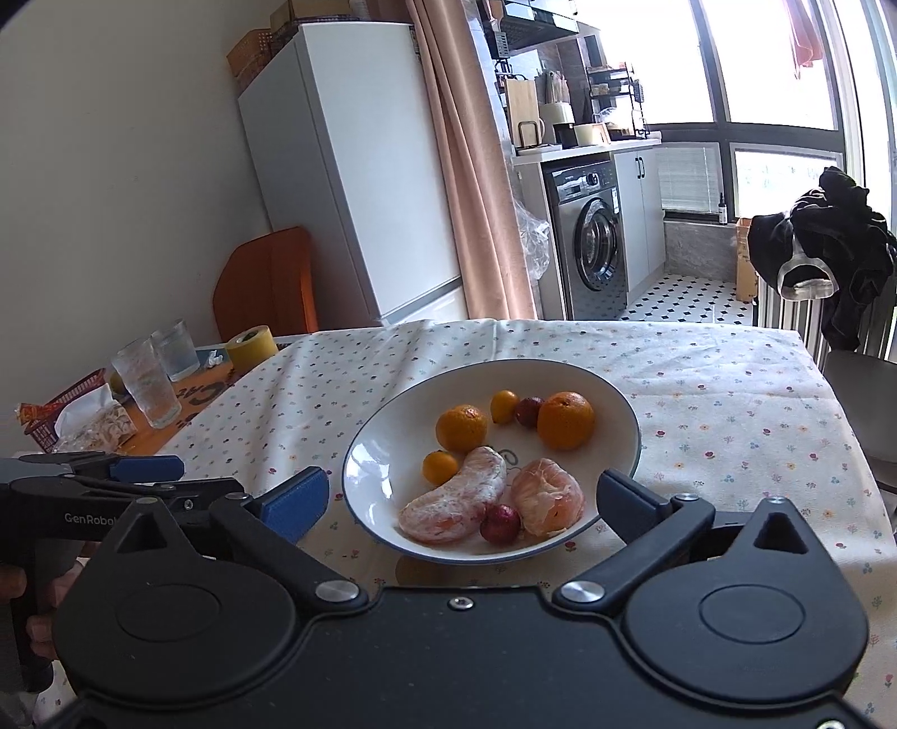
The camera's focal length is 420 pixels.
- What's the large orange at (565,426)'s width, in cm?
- 4.1 cm wide.
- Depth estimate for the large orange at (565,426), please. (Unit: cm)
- Depth: 28.6 cm.
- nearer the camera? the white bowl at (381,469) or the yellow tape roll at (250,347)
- The white bowl, by the look of it.
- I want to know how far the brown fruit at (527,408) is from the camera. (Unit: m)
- It's 0.319 m away.
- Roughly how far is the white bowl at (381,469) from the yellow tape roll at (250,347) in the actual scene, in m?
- That's roughly 0.391 m.
